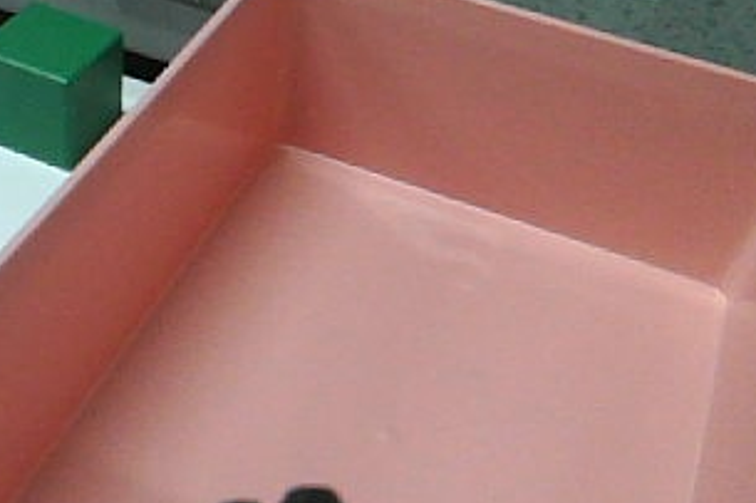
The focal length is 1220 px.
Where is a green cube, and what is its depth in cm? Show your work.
Location: (48, 73)
Edges: (24, 152), (69, 16)
Size in the image = √((69 - 24)² + (152 - 16)²) = 143 px
Physical size ≈ 6.5 cm
Depth = focal length · physical size / size in the image = 1220 · 6.5 / 143 = 55.5 cm
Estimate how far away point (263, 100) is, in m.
0.536
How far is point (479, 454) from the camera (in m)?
0.451
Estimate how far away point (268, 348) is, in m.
0.478
